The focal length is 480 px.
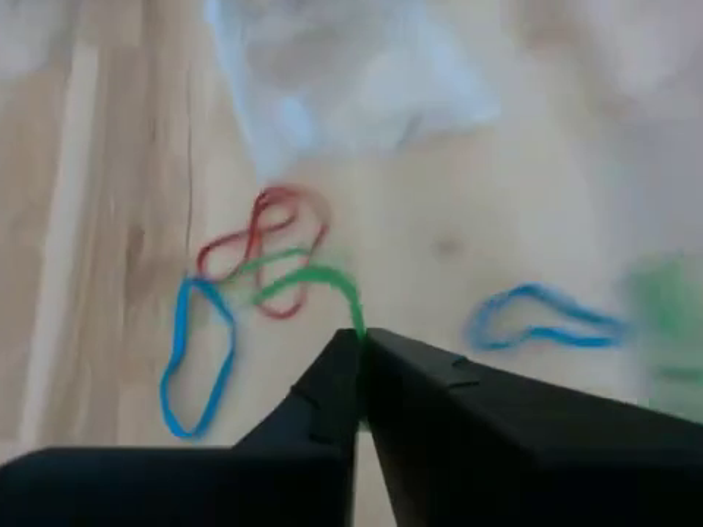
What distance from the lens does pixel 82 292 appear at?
23.4cm

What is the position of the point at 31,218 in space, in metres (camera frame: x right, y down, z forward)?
(-0.179, -0.025, 0.248)

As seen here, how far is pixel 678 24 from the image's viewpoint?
0.376 metres

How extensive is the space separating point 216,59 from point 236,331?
0.193 metres

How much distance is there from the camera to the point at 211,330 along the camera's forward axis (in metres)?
0.233

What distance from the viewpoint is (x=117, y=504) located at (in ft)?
0.111

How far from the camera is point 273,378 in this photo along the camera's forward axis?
0.227 metres

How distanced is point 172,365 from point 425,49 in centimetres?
26.9

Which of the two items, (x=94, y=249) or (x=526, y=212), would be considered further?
(x=526, y=212)

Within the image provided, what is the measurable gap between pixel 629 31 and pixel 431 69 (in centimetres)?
15.9

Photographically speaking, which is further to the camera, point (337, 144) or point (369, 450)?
point (337, 144)

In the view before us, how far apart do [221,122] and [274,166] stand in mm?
48

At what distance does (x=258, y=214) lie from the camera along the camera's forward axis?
265 mm

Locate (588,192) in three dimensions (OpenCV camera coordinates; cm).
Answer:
(14.1, -4.3, 29.6)

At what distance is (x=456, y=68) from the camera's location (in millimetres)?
332

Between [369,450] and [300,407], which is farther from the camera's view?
[369,450]

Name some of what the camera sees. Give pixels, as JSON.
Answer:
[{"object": "green rubber band", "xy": [315, 274]}, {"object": "red band", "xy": [265, 233]}]

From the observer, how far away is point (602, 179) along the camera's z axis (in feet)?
0.990
